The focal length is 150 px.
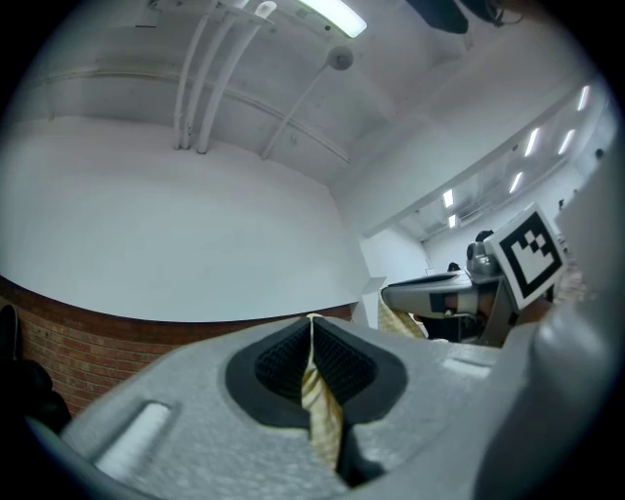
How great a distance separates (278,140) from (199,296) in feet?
5.34

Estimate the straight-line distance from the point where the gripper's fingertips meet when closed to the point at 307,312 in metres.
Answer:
1.05

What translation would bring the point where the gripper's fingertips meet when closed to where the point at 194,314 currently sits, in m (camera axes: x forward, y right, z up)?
(0.511, -0.635, -0.308)

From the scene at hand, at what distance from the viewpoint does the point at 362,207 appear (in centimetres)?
167.6

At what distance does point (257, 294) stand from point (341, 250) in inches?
41.68

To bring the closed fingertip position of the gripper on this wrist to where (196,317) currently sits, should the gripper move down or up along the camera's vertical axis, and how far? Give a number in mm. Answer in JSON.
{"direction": "down", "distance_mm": 323}

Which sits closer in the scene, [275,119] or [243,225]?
[243,225]

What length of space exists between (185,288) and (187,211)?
509 mm

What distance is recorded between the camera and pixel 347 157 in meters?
1.79

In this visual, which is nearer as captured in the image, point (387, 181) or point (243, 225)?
point (243, 225)

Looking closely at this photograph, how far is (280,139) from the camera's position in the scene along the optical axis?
137.1cm

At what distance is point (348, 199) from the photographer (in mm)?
1853

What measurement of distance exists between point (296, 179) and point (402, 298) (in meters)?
1.84

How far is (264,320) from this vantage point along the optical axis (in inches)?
37.59

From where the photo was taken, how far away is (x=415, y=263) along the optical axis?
365.2 centimetres

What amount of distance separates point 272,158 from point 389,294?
1.89 m

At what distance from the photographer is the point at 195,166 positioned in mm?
932

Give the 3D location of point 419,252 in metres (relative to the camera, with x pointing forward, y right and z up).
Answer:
(4.518, 3.761, -0.179)

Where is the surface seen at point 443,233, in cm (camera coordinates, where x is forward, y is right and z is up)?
(482.4, 535.8, 55.2)

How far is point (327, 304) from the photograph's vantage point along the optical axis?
3.993 ft

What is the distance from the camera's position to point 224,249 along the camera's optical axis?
87.2 cm

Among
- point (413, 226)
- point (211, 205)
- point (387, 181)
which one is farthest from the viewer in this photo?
point (413, 226)

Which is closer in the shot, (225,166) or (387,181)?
(225,166)

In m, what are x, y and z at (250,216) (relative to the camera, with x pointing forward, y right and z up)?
(1.101, -0.491, 0.247)

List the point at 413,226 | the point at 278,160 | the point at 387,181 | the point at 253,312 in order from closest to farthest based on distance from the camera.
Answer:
the point at 253,312 < the point at 387,181 < the point at 278,160 < the point at 413,226

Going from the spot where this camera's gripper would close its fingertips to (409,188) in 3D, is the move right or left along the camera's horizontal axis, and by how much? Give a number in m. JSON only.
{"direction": "right", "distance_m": 0.961}

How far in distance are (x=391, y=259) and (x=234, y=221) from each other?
2.61 meters
